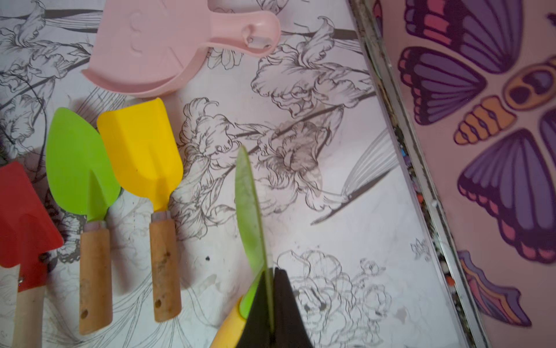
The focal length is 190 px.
What's the z-distance of the spot at pixel <503, 274> from the camera? Use metres.
Answer: 0.19 m
camera to the spot at pixel <353, 276> distance pls
Use metres.
Answer: 0.20 m
In the actual world, the spot at pixel <353, 276> is how far from the spot at pixel <237, 267>? Use metres.
Answer: 0.12 m
If I'm looking through this camera, how far away is the spot at pixel <297, 297>? Use metres.
Answer: 0.20 m
Camera distance of the spot at pixel <237, 267>? Use metres.
Answer: 0.20 m
